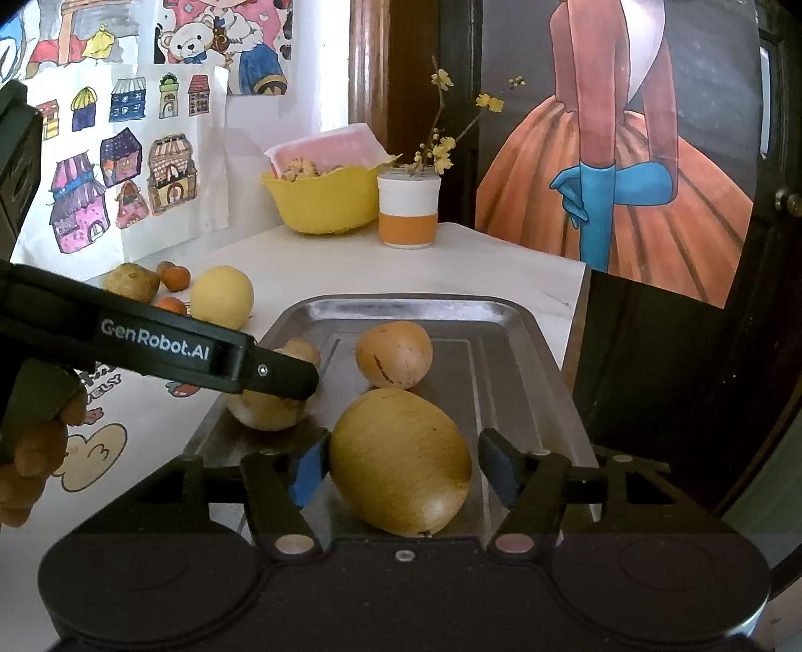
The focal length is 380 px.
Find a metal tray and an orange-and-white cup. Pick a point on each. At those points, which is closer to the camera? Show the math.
Metal tray: pixel (494, 374), depth ≈ 24.8 cm
Orange-and-white cup: pixel (407, 200), depth ≈ 45.2 cm
Depths: 24.8 < 45.2
Closer: metal tray
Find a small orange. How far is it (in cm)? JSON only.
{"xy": [176, 279], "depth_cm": 37.1}
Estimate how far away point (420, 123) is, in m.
0.653
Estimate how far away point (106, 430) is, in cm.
18.9
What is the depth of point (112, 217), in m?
0.328
